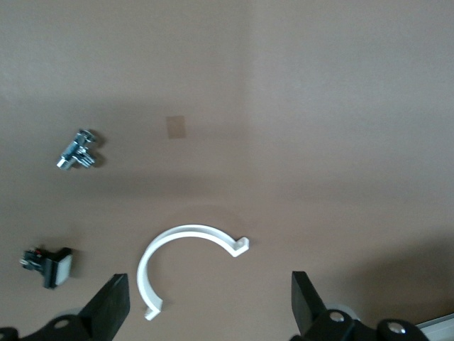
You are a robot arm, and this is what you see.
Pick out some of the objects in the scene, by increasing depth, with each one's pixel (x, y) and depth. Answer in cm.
1. shiny metal pipe fitting: [77, 151], 35.1 cm
2. small black electrical component: [55, 267], 37.7 cm
3. white curved plastic part: [235, 248], 39.7 cm

